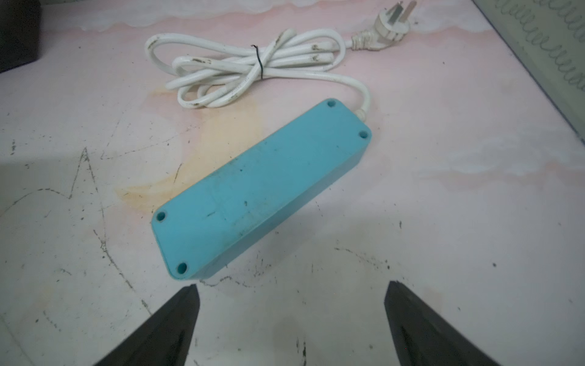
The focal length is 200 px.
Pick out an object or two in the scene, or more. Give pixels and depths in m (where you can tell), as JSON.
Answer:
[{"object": "bundled white cable", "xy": [253, 69]}, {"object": "turquoise power strip", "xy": [262, 187], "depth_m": 0.138}]

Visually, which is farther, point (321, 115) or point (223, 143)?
point (223, 143)

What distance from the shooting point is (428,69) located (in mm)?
216

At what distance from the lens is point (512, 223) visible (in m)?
0.149

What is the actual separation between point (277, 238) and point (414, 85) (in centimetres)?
19.5

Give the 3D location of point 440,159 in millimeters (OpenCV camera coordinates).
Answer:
(128, -16, 174)

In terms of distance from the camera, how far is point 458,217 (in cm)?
15.3

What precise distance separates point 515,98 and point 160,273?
1.118 ft

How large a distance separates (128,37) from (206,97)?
0.606 ft

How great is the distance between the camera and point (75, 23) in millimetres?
291

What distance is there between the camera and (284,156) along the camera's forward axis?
0.147 metres

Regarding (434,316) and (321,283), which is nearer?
(434,316)

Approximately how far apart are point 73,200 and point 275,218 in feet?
0.597

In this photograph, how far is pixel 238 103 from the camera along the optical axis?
8.33 inches

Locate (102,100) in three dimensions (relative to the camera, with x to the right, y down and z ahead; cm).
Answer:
(-20.7, -8.1, 22.6)

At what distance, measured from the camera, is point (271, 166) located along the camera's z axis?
144mm

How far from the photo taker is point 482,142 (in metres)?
0.178

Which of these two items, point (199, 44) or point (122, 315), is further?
point (199, 44)
